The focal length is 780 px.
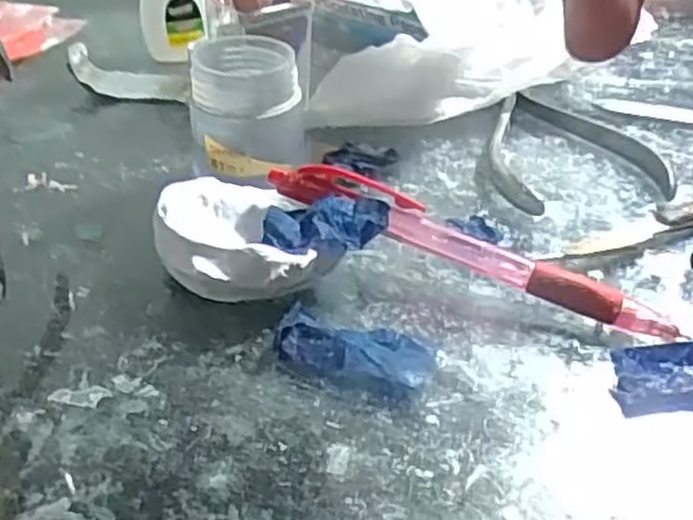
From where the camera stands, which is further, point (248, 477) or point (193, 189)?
point (193, 189)

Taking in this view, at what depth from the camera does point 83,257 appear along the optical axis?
265 mm

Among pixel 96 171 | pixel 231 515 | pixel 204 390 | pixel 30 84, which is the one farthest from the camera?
pixel 30 84

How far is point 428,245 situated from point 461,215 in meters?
0.042

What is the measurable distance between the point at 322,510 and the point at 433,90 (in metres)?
0.201

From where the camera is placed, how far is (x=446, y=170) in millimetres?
311

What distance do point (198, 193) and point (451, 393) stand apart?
10.9 centimetres

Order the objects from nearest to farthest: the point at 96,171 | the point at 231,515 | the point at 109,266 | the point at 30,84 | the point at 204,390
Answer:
the point at 231,515, the point at 204,390, the point at 109,266, the point at 96,171, the point at 30,84

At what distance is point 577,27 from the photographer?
9.8cm

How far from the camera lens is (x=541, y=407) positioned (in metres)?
0.212

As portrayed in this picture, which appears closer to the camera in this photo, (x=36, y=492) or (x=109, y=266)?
(x=36, y=492)

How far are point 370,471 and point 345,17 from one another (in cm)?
28.6

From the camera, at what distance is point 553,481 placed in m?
0.192

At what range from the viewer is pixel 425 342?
23.1 centimetres

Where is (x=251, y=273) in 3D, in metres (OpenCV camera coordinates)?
(-0.028, 0.004, 0.230)

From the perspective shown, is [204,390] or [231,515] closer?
[231,515]

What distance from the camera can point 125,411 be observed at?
0.691 feet

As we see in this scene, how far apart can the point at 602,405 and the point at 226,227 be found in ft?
0.430

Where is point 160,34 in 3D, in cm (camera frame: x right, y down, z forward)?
(-9.0, -11.0, 38.3)

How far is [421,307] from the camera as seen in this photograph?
244mm

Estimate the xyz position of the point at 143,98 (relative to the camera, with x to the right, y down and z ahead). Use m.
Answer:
(-0.092, -0.073, 0.357)

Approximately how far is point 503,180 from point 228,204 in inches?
4.00

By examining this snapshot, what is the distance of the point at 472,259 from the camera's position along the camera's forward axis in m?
0.243
